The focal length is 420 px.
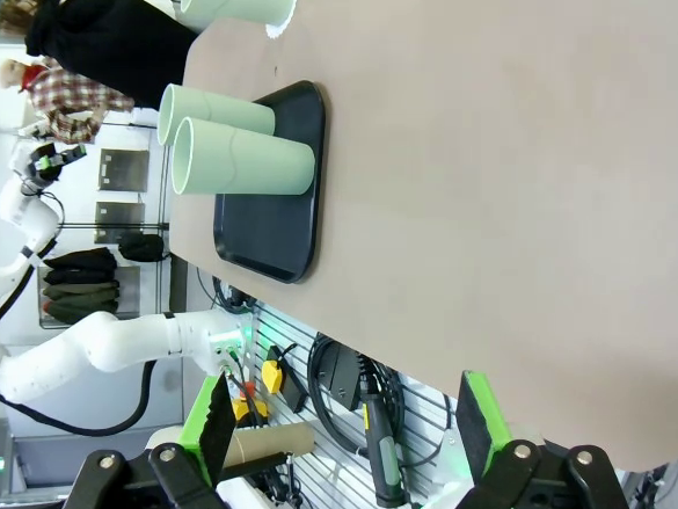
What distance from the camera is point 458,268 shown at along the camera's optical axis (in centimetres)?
33.8

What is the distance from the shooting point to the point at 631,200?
221 millimetres

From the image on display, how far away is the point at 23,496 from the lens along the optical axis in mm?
3045

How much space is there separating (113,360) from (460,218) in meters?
0.84

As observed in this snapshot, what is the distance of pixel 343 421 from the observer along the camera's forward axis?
70.1 centimetres

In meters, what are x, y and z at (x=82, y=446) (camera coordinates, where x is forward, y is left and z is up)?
(3.800, 2.927, -2.173)

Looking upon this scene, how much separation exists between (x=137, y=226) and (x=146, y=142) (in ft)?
2.87

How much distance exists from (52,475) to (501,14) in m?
5.60

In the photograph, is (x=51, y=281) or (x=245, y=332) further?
(x=51, y=281)

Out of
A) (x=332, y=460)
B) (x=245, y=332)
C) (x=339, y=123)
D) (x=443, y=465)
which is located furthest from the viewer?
(x=245, y=332)

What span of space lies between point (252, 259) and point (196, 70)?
0.61m

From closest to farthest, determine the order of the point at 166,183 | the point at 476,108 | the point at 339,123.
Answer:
1. the point at 476,108
2. the point at 339,123
3. the point at 166,183

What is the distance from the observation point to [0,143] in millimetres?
2961

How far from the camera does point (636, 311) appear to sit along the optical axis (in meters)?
0.22

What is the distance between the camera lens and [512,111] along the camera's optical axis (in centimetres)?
29.3

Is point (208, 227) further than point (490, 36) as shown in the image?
Yes

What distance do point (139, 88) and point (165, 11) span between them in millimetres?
399

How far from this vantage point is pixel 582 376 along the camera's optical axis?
0.25 metres

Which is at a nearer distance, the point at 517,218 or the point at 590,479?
the point at 590,479

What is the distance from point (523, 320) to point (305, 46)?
1.500 feet

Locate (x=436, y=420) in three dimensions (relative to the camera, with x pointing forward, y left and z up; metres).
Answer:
(0.539, -0.135, -0.228)

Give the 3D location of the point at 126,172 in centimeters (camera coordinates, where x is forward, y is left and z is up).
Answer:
(381.4, 213.4, 84.4)

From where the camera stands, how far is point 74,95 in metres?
1.82
